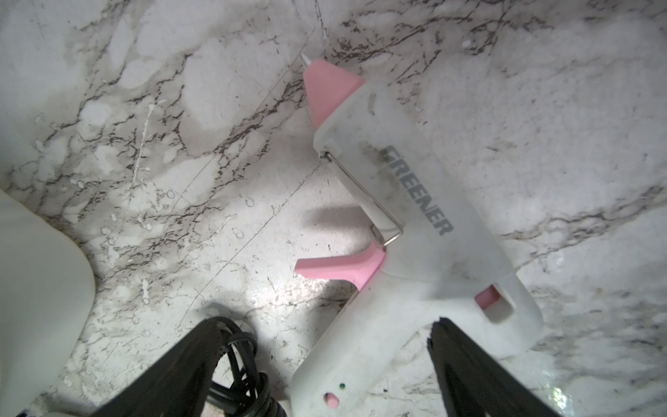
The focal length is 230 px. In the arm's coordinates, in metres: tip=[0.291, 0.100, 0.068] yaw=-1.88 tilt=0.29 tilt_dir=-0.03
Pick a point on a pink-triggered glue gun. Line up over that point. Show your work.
Pink-triggered glue gun: pixel (436, 268)
Going straight down, the gripper lands at: (334, 266)
Gap right in the image ≈ 0.048 m
Gap up in the image ≈ 0.021 m
Image right, in the arm's axes = (cos(yaw), sin(yaw)) = (cos(-1.88), sin(-1.88)) = (-0.304, -0.953)
Image up, in the arm's axes = (-sin(yaw), cos(yaw)) = (0.953, -0.304)
Move = gap right × image right + gap up × image up = 0.048 × (-0.304, -0.953) + 0.021 × (0.953, -0.304) = (0.005, -0.052) m
Goal = tip + move = (0.291, 0.100) + (0.005, -0.052) = (0.296, 0.048) m
Distance to move = √(0.005² + (-0.052)²) = 0.052 m
Lined up before the move (within 0.02 m)? 0.052 ≥ 0.02, so no
